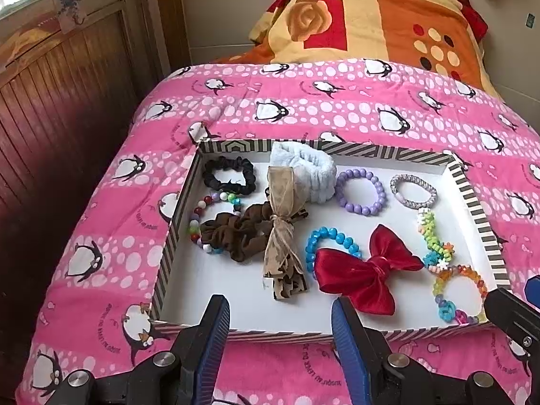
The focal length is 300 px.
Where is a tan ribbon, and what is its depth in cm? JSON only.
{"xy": [283, 266], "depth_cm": 24.5}
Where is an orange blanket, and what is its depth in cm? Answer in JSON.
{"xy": [345, 6], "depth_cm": 47.8}
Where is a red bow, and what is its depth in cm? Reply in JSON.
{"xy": [339, 272], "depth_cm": 25.0}
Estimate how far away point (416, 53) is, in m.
0.480
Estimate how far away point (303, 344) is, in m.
0.234
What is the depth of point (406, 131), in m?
0.411
